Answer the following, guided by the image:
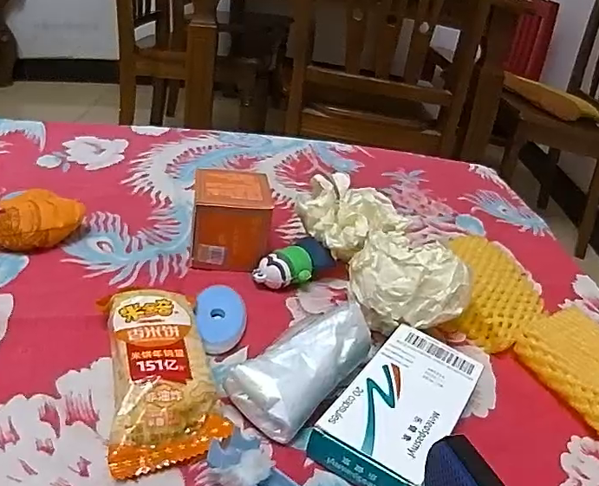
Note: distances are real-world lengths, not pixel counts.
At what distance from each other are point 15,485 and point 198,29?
45.55 inches

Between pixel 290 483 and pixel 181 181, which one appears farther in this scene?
pixel 181 181

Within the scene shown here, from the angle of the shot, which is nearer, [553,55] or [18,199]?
[18,199]

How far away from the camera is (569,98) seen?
157.6 centimetres

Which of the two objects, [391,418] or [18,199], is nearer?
[391,418]

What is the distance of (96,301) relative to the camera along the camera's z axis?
0.808ft

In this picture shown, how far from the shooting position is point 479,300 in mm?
294

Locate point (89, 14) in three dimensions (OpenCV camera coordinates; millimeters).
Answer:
(-977, -1145, 2307)

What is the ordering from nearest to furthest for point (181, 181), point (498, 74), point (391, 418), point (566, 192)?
point (391, 418)
point (181, 181)
point (498, 74)
point (566, 192)

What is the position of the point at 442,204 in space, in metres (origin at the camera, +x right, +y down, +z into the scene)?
(0.126, -0.034, 0.457)

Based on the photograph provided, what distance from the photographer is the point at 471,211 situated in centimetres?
45.9

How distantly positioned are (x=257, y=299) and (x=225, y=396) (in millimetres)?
76

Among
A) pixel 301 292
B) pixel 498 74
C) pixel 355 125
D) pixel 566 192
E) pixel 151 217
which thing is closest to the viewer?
pixel 301 292

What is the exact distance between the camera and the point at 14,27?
7.535 feet

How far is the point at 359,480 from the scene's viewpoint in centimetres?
19.8

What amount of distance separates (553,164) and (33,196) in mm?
2048

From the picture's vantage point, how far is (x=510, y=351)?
29.6cm

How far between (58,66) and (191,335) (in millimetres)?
2657

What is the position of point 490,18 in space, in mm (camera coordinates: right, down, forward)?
(472, -534, 1148)

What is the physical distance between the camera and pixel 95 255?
1.011ft

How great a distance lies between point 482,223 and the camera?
1.445 ft

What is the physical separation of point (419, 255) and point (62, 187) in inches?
10.41

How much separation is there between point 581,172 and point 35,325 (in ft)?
6.728
